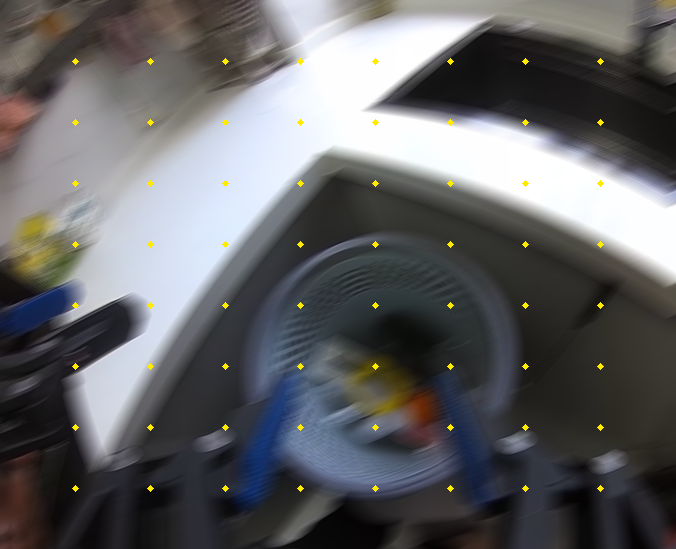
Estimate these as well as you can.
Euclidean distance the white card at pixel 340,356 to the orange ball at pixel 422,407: 13 centimeters
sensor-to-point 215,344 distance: 37 centimeters
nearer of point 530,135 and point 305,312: point 530,135
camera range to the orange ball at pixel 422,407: 39 centimeters
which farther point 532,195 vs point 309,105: point 309,105
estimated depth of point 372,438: 39 centimeters
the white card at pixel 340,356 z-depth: 45 centimeters
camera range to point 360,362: 45 centimeters
